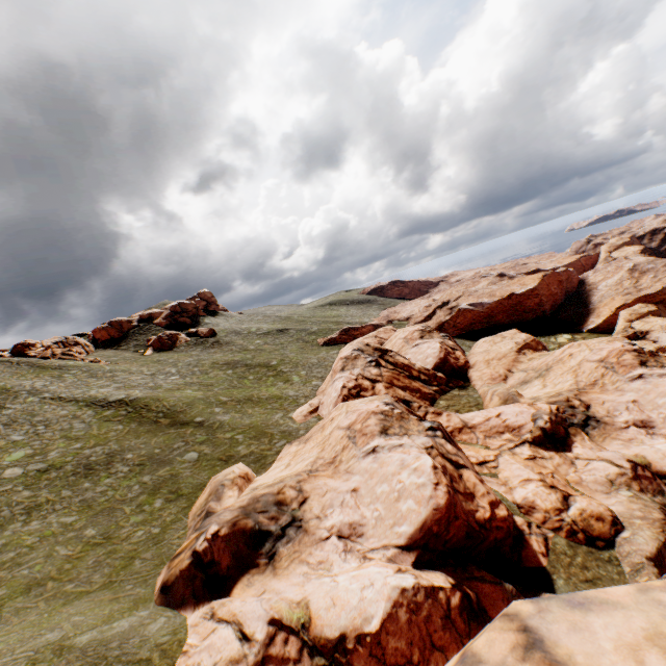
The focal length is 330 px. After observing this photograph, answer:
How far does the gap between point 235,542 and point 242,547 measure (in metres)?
0.50

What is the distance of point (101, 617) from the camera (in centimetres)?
1485

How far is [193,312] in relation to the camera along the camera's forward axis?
254 feet

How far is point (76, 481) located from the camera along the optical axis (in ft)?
85.9

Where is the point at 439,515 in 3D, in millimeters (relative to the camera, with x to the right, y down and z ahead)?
(5210, 8921, 16266)

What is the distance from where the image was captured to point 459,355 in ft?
158

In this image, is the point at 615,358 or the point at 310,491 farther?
the point at 615,358

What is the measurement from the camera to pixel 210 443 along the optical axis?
31.6 m

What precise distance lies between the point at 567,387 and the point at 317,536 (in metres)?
30.1

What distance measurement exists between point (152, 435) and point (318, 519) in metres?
21.6

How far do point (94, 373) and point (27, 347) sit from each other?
18641mm

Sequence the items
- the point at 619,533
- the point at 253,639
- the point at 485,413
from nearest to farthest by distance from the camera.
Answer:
the point at 253,639 < the point at 619,533 < the point at 485,413

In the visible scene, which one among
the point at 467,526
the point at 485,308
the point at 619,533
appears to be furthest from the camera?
the point at 485,308

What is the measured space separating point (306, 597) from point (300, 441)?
1639cm

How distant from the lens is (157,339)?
66625 mm

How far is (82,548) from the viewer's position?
65.8ft

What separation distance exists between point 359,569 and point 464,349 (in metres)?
48.8

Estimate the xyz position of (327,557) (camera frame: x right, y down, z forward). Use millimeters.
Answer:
(-287, 11259, 16719)

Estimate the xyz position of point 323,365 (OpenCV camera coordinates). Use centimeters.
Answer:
(-160, 530, 5388)

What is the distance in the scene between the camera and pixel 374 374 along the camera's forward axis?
124ft

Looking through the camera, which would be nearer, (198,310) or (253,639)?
(253,639)

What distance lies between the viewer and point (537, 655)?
239 cm
